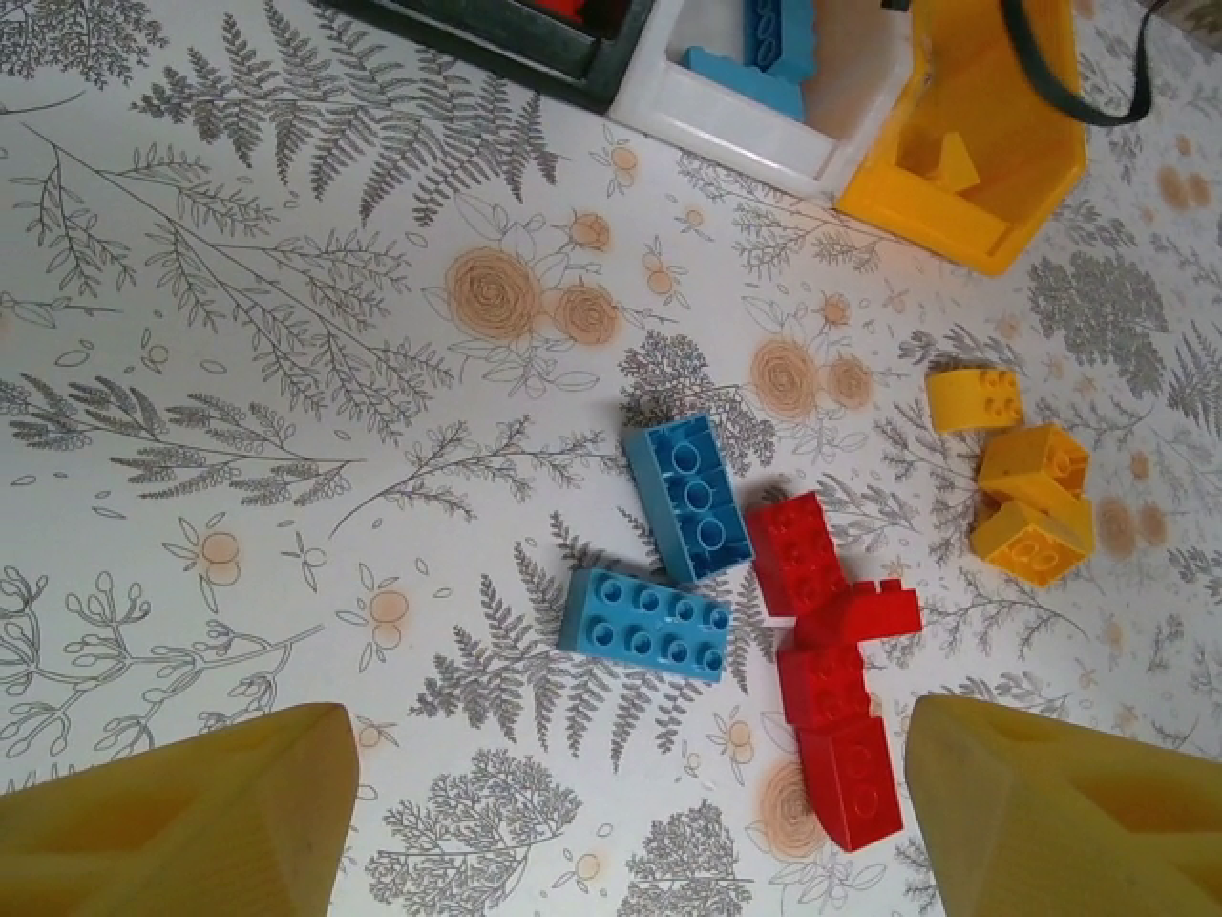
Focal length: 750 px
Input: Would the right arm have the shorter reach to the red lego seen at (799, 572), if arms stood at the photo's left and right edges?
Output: yes
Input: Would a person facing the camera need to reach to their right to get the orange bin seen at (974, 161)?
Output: no
